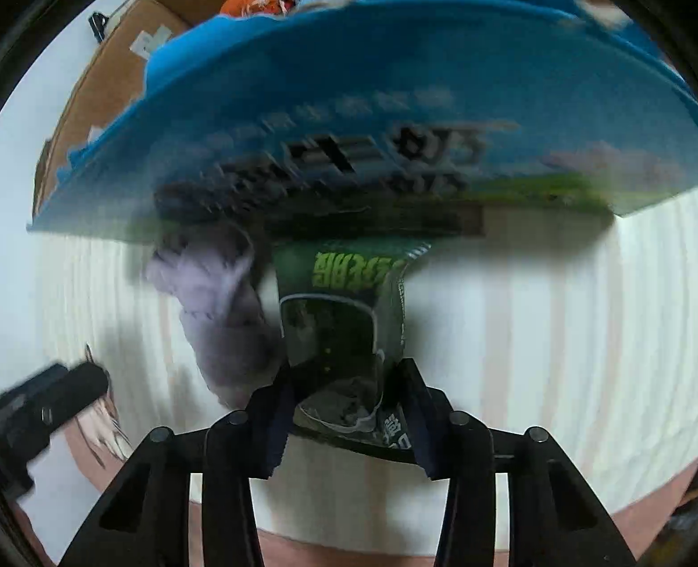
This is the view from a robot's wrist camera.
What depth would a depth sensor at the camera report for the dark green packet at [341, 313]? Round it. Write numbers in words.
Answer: Three inches
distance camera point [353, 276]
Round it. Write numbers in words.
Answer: Three inches
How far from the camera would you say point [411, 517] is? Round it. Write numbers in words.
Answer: Five inches
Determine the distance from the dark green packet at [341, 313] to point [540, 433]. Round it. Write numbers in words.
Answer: Three inches
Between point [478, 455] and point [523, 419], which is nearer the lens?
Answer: Point [478, 455]
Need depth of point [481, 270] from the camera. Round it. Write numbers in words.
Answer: Five inches
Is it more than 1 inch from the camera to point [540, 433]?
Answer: Yes
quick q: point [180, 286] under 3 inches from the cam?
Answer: No
